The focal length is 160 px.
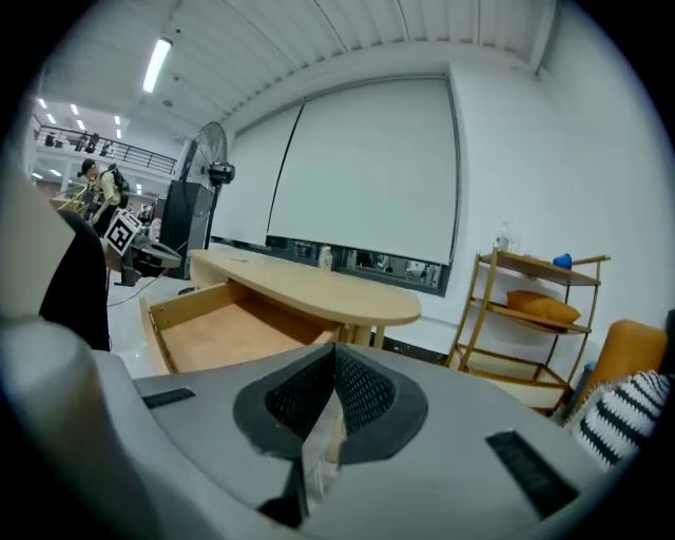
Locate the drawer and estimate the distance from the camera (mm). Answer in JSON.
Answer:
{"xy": [227, 328], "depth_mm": 301}

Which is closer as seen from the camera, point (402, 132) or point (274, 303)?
point (274, 303)

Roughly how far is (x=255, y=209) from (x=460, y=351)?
2.309 meters

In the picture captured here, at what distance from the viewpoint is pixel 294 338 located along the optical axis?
318 mm

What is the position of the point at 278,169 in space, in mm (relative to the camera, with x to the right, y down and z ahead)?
(-697, -1156, 1624)

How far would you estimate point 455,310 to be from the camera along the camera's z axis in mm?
760

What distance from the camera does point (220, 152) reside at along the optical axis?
0.960 meters

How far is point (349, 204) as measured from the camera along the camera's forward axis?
4.139ft

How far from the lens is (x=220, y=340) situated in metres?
0.263

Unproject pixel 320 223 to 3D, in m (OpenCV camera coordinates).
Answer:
(-0.164, -0.400, 1.379)

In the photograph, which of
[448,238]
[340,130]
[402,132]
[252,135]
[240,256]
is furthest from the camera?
[252,135]

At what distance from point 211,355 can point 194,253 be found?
1.649 feet

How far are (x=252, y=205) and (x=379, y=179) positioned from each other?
156.4cm

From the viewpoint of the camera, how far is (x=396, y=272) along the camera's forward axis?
1.235 metres

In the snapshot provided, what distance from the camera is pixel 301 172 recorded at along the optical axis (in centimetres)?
148.4

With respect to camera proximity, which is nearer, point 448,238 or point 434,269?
point 448,238

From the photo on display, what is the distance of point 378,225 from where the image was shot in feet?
3.826

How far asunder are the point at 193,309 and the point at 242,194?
223.4cm
